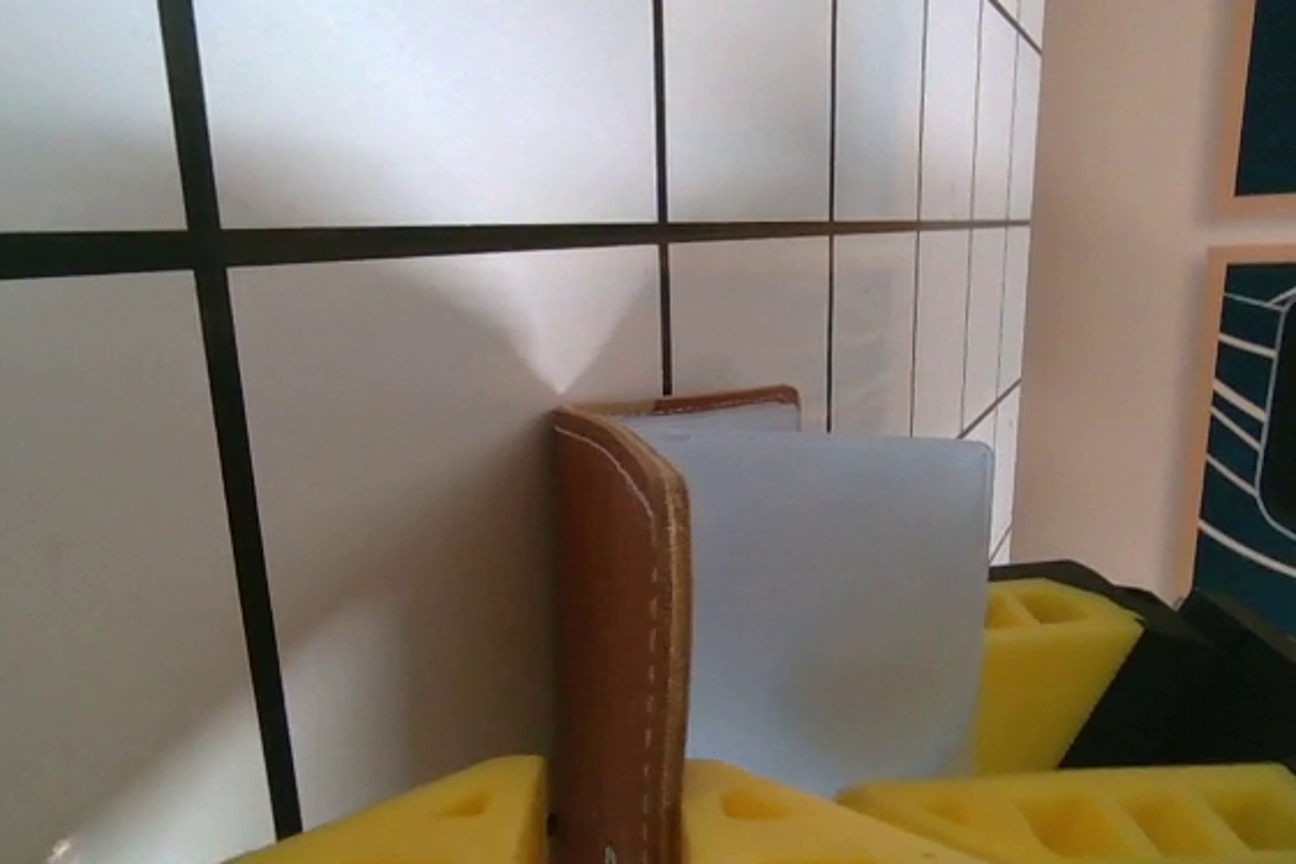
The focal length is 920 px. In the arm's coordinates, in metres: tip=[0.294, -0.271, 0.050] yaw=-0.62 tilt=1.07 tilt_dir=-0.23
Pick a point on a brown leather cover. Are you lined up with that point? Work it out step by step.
Brown leather cover: pixel (622, 497)
Going straight down, the gripper lands at: (329, 720)
Gap right in the image ~ 0.013 m
Gap up in the image ~ 0.029 m
Image right, in the arm's axes = (cos(yaw), sin(yaw)) = (cos(-0.62), sin(-0.62)) = (0.814, -0.581)
Image up, in the arm's axes = (-sin(yaw), cos(yaw)) = (0.581, 0.814)
Move = gap right * image right + gap up * image up = 0.013 * (0.814, -0.581) + 0.029 * (0.581, 0.814) = (0.027, 0.016) m
Goal = tip + move = (0.294, -0.271) + (0.027, 0.016) = (0.321, -0.255) m
Distance to move = sqrt(0.027**2 + 0.016**2) = 0.031 m
Lined up (within 0.02 m)? 0.031 >= 0.02, so no
